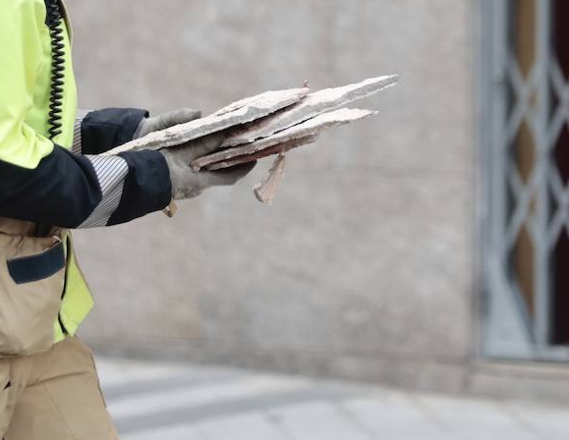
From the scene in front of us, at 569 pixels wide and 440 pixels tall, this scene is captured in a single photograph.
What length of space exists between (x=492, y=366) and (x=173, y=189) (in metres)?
8.57

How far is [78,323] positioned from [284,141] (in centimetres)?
47

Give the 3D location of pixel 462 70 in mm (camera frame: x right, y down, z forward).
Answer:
(635, -535, 15495)

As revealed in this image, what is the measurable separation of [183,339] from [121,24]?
1204 mm

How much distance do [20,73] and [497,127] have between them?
29.5ft

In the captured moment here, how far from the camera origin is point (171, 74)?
16.0 m

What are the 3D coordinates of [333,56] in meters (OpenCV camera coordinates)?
(0.18, -0.59, 15.71)

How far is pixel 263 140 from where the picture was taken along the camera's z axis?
23.3 ft

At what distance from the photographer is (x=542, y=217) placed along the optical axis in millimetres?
15392

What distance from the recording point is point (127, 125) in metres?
7.62

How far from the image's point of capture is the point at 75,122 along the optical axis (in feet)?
24.4

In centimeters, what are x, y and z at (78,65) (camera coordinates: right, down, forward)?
(-78, -58, 1630)

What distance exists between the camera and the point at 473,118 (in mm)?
15500

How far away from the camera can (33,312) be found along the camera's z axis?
22.6 ft

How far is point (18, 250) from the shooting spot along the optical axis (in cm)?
692

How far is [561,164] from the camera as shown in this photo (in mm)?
15491
